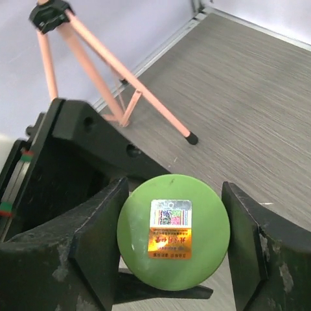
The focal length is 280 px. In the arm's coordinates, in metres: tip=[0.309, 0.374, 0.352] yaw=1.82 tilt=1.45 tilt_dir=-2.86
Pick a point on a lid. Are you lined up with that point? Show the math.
Lid: pixel (173, 214)
Where the gripper would land if lowered straight down: (232, 281)
Gap right in the picture ≈ 0.005 m, ignoring height (the point only appears left of the landing spot because of the viewpoint)
Gap up in the picture ≈ -0.023 m, ignoring height (the point only appears above the landing spot because of the viewpoint)
Picture right, in the arm's axes = (cos(yaw), sin(yaw)) = (cos(1.82), sin(1.82)) = (-0.247, 0.969)
Picture up, in the arm's axes = (-sin(yaw), cos(yaw)) = (-0.969, -0.247)
Move = gap right * picture right + gap up * picture up = 0.005 * (-0.247, 0.969) + (-0.023) * (-0.969, -0.247) = (0.021, 0.011) m
New position = tip + move = (0.309, 0.374) + (0.021, 0.011) = (0.330, 0.385) m
Distance to move = sqrt(0.021^2 + 0.011^2) = 0.024 m
Lined up (within 0.02 m)? 0.024 >= 0.02, so no
